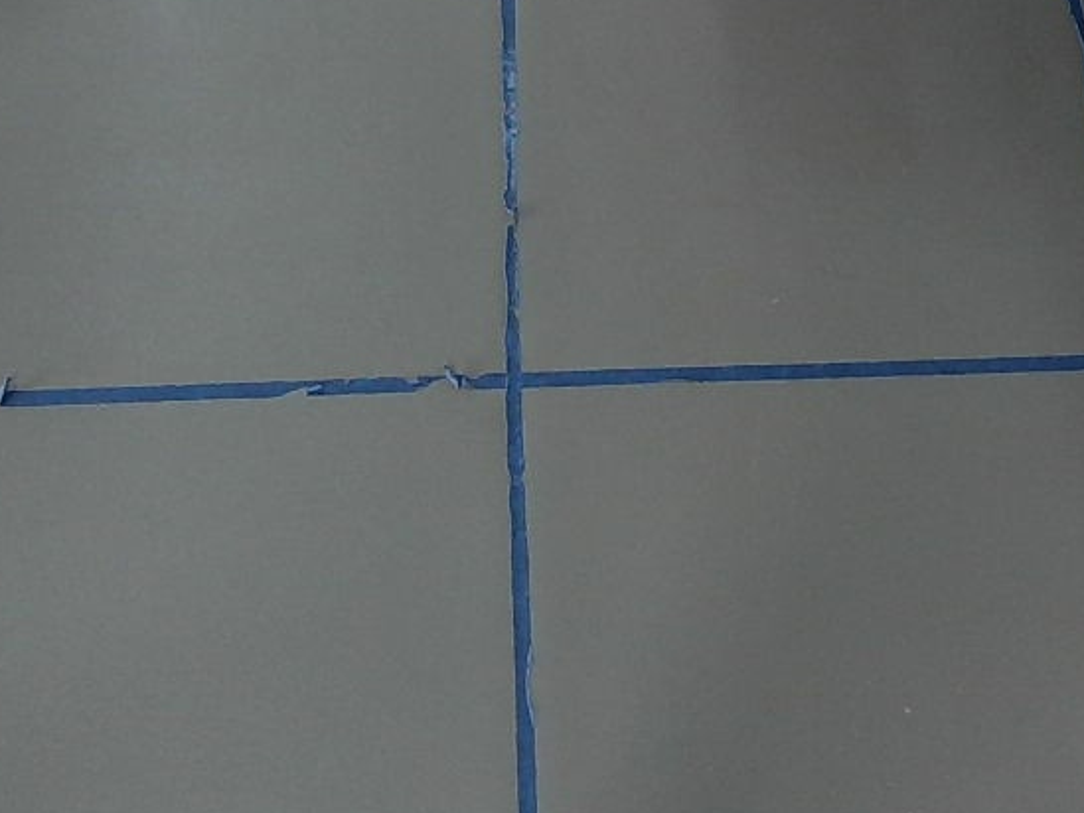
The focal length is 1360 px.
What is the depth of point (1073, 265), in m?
0.885
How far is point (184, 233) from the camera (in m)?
0.871
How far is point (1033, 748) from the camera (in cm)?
76.1
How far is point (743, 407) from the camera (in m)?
0.836
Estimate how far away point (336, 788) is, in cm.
73.8
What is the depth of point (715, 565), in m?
0.793
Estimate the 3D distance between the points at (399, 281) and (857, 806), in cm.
40.5
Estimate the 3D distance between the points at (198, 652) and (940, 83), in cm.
59.2
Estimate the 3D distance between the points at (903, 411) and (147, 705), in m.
0.469
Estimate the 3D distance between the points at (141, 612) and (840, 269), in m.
0.469
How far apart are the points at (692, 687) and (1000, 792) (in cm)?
17.8
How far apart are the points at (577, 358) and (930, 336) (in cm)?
22.3
